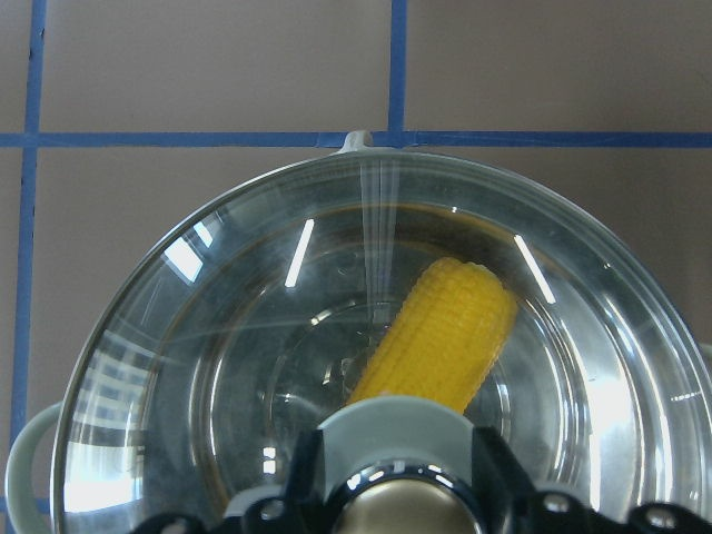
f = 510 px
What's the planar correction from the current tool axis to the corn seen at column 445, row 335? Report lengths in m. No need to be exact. 0.03 metres to the right, 0.02 metres up.
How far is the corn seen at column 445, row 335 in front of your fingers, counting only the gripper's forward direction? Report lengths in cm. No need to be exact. 7 centimetres.
